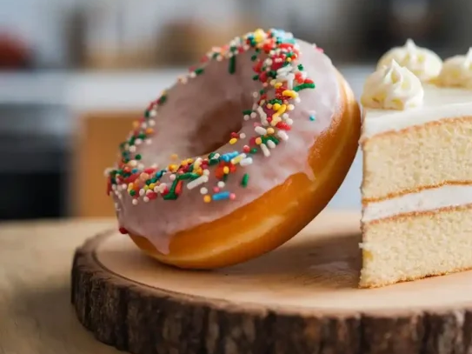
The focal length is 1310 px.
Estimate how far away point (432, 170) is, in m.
0.450
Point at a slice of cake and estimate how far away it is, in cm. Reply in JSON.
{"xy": [459, 168], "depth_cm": 45.6}
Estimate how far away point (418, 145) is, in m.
0.445
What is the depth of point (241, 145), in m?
0.439
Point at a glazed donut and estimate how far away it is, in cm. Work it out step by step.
Position in the image: (236, 153)
Opposite edges: (134, 240), (335, 70)
Apparent size = sqrt((335 - 134)^2 + (240 - 70)^2) = 263 px
Actual size: about 8.9 cm
Depth = focal length * actual size / apparent size = 1310 * 8.9 / 263 = 44.3 cm
